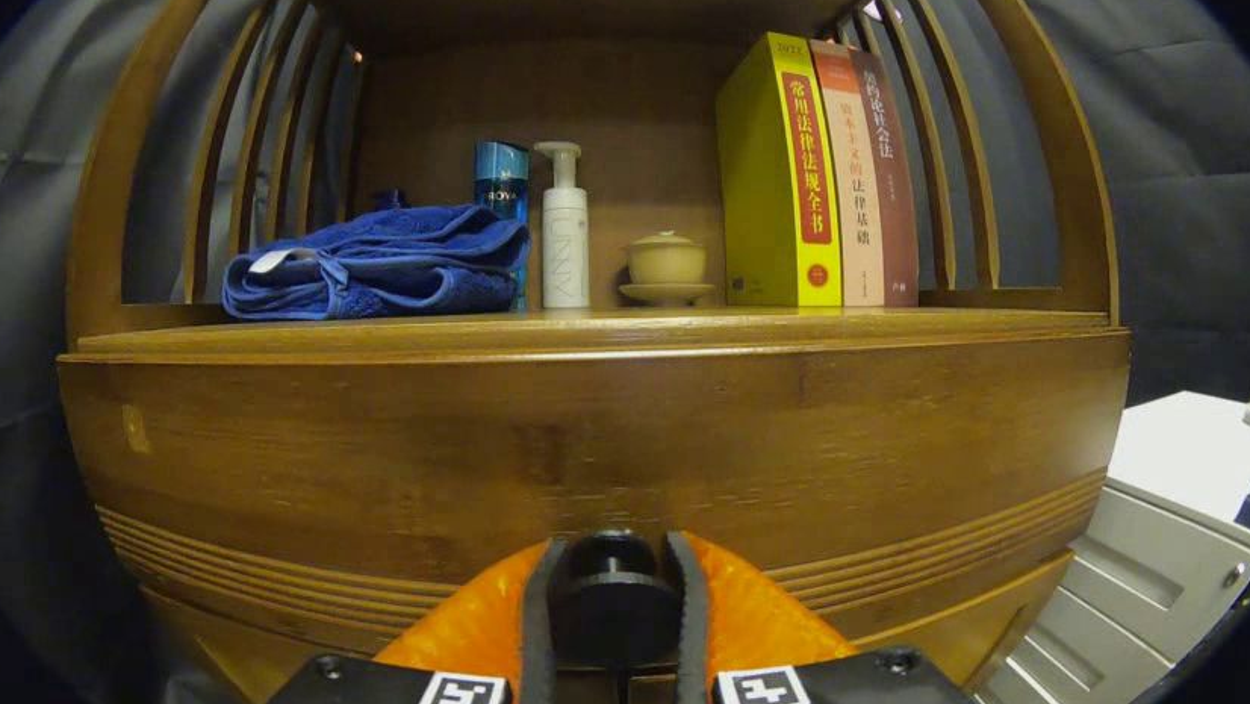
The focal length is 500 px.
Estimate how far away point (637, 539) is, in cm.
14.2
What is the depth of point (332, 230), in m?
0.286
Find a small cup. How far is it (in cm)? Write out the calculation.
Position in the image: (662, 258)
Opposite edges: (628, 257), (705, 257)
Apparent span = 705 - 628 = 77 px
True span ≈ 7.2 cm
Depth = focal length · true span / apparent span = 500 · 7.2 / 77 = 46.8 cm
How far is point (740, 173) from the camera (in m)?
0.460
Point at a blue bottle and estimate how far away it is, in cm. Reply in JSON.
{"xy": [501, 177], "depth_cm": 44.3}
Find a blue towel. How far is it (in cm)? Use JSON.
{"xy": [413, 261], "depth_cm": 24.5}
